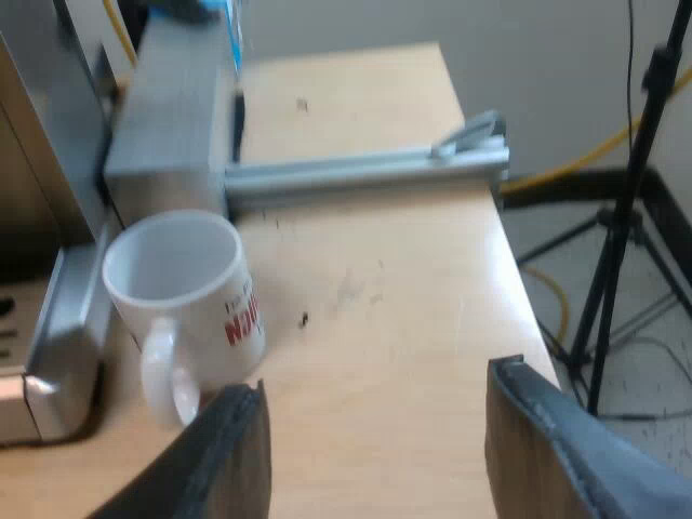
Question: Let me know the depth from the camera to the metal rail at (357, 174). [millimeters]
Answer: Roughly 554 millimeters.

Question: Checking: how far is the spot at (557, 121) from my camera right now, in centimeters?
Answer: 154 centimeters.

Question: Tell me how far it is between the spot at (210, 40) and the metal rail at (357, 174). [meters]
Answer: Around 0.23 meters, point to point.

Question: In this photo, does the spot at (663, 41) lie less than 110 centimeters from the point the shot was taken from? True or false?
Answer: false

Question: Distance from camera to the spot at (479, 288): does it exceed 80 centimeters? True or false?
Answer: false

